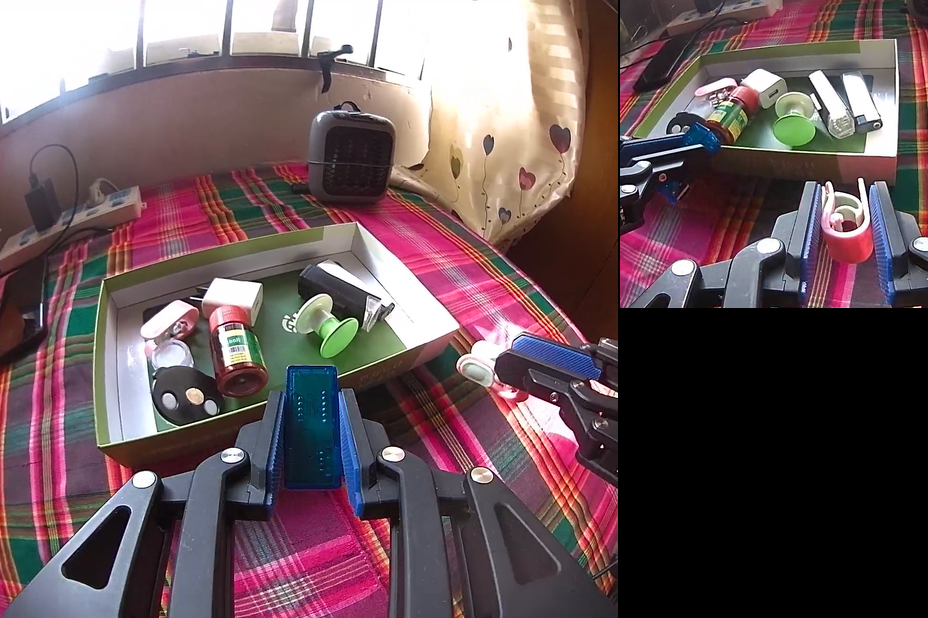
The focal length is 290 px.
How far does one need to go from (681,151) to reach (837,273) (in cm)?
11.7

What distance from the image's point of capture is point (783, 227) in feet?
0.314

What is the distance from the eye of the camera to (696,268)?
0.078m

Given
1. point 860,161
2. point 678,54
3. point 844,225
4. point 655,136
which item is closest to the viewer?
point 844,225

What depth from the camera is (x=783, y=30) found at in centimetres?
40.0

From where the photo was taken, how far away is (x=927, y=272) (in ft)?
0.219

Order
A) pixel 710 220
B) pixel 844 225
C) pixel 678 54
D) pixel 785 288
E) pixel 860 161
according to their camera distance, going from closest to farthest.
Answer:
pixel 785 288 < pixel 844 225 < pixel 860 161 < pixel 710 220 < pixel 678 54

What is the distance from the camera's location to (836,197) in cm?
11.9

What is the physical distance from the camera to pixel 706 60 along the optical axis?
1.124 ft

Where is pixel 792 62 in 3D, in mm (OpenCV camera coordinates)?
(19, -100, 301)

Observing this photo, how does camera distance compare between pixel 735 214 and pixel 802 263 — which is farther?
pixel 735 214

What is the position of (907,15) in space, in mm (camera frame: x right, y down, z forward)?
(189, -202, 346)

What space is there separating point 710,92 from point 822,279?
8.37 inches

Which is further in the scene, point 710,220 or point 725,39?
point 725,39

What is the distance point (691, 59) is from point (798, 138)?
0.294 meters

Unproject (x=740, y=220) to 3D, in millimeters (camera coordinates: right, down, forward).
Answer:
(-26, 49, 208)

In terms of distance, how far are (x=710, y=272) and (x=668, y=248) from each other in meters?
0.152

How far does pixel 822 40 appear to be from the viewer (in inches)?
13.83

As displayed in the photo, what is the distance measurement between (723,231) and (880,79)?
0.200m

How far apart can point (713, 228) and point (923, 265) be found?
0.554 ft

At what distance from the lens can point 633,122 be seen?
1.168ft

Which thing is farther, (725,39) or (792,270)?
(725,39)

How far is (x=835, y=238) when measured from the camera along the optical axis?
10.5 cm
